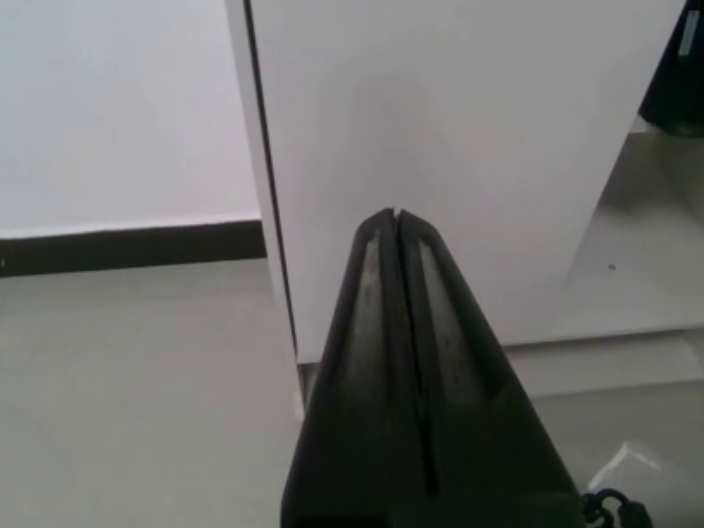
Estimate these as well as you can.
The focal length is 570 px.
The surface at (511, 138) sits 0.40 metres from the camera.
The closed door at (471, 109) sits 0.38 metres from the camera.
The surface at (59, 321) has a depth from the camera of 0.77 metres.
